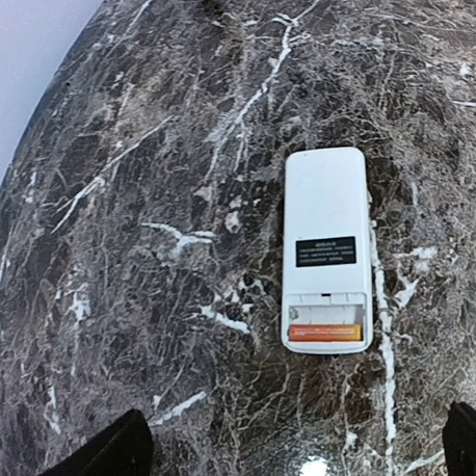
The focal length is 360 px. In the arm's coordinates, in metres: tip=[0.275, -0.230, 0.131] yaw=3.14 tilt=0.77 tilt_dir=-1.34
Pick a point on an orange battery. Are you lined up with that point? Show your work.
Orange battery: at (300, 332)
Spot straight below the gripper: (342, 391)
Offset right in the picture ≈ -0.022 m
Offset up in the picture ≈ 0.038 m
Picture right, in the arm's axes = (cos(yaw), sin(yaw)) = (cos(3.14), sin(3.14)) = (-1.000, 0.002)
Picture up, in the arm's axes = (-sin(yaw), cos(yaw)) = (-0.002, -1.000)
Move = offset right · picture right + offset up · picture up = -0.022 · (-1.000, 0.002) + 0.038 · (-0.002, -1.000) = (0.022, -0.038) m
New position = tip + move = (0.275, -0.230) + (0.022, -0.038) = (0.297, -0.268) m
Distance to move = √(0.022² + (-0.038)²) = 0.044 m
Lined up (within 0.02 m)? 0.044 ≥ 0.02, so no
